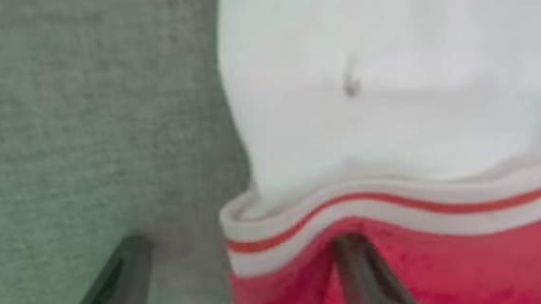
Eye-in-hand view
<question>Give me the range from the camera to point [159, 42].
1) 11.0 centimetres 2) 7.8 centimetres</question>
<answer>2</answer>
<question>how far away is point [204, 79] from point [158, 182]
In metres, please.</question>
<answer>0.021 metres</answer>
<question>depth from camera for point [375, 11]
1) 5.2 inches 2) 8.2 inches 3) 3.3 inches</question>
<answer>3</answer>
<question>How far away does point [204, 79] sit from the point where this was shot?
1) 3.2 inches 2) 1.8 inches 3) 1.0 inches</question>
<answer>1</answer>
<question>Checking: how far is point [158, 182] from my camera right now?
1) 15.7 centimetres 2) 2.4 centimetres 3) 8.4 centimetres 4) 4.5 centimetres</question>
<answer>3</answer>
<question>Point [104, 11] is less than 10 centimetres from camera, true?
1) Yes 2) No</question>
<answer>1</answer>
